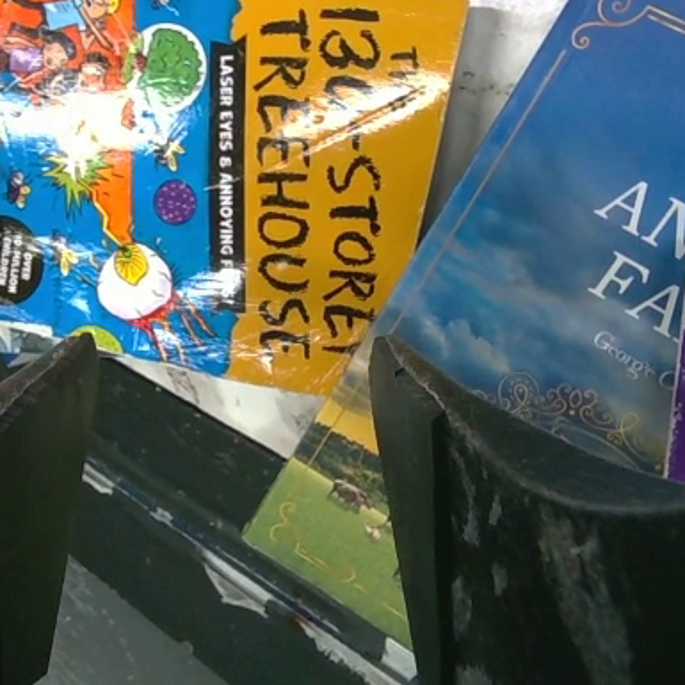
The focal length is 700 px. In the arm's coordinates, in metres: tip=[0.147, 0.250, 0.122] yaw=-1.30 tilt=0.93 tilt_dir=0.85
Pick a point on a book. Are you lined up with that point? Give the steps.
Book: at (184, 150)
Spot straight below the gripper: (394, 296)
Error right in the picture ~ -0.061 m
Error up in the picture ~ 0.045 m
Picture right, in the arm's axes = (cos(yaw), sin(yaw)) = (cos(-1.30), sin(-1.30)) = (0.267, -0.964)
Picture up, in the arm's axes = (-sin(yaw), cos(yaw)) = (0.964, 0.267)
Move = error right * picture right + error up * picture up = -0.061 * (0.267, -0.964) + 0.045 * (0.964, 0.267) = (0.027, 0.071) m
New position = tip + move = (0.147, 0.250) + (0.027, 0.071) = (0.174, 0.321) m
Length of the move = sqrt(0.027**2 + 0.071**2) = 0.076 m
Lined up (within 0.02 m)? 0.076 >= 0.02, so no
